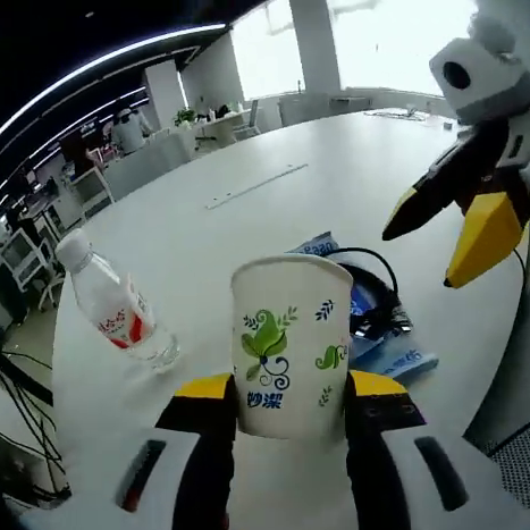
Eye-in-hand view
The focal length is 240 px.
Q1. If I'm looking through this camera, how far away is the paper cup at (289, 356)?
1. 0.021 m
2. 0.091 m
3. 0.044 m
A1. 2. 0.091 m

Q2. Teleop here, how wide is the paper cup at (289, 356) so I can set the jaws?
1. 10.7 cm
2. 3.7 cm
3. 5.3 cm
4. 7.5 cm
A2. 3. 5.3 cm

